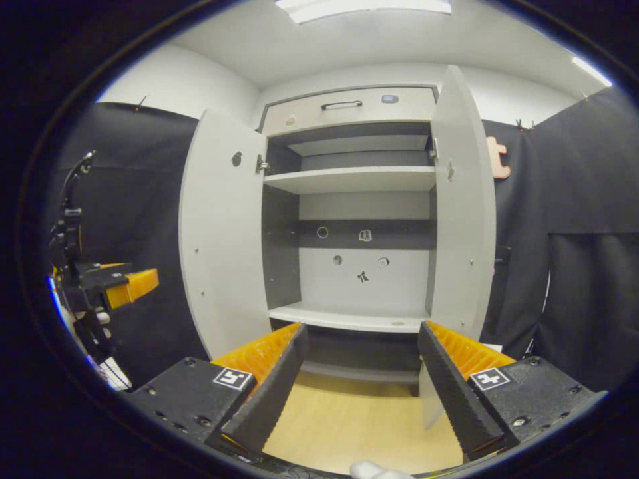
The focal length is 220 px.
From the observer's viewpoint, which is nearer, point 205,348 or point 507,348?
point 205,348

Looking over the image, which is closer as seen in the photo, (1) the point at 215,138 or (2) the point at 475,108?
(2) the point at 475,108

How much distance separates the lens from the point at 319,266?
860 millimetres

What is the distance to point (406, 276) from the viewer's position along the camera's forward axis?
742 mm

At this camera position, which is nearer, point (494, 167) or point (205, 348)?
point (205, 348)

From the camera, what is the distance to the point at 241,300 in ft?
1.733

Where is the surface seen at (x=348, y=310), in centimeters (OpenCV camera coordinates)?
(9.7, 29.0, 72.6)

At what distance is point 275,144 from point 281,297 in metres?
0.589

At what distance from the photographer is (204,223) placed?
0.413 metres

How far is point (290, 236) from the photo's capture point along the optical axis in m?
0.811

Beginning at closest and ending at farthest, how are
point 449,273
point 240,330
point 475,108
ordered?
point 475,108, point 449,273, point 240,330

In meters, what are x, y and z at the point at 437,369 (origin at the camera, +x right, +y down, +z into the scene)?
(0.062, 0.084, 0.085)

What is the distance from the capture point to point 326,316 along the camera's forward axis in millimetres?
638

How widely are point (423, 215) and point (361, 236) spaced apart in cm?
24.8

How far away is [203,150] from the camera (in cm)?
37.4

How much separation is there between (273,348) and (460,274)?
28.4 centimetres

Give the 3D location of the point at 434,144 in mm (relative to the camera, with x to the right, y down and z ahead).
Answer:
(256, -258, 401)

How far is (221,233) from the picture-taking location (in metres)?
0.466

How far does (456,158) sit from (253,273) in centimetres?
56.9

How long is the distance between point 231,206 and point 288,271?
390 mm

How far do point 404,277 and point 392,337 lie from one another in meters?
0.296

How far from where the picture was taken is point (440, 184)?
0.400m

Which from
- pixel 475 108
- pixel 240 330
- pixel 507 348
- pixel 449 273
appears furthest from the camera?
pixel 507 348
